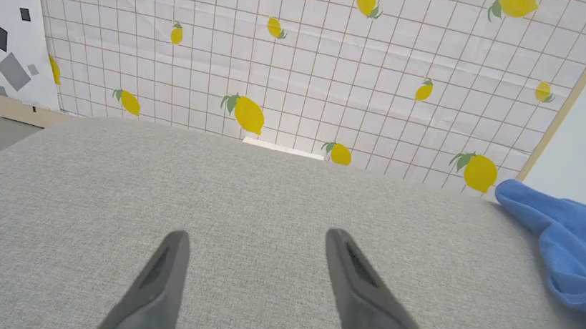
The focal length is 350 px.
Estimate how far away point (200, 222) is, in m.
0.266
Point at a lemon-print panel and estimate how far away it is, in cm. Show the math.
Position in the image: (290, 44)
Edge pixels: (60, 83), (584, 83)
Apparent size = 584 - 60 = 524 px
Actual size ≈ 124.8 cm
Distance from the camera = focal length * actual size / apparent size = 350 * 124.8 / 524 = 83.4 cm
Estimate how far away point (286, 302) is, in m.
0.214
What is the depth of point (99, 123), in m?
0.417
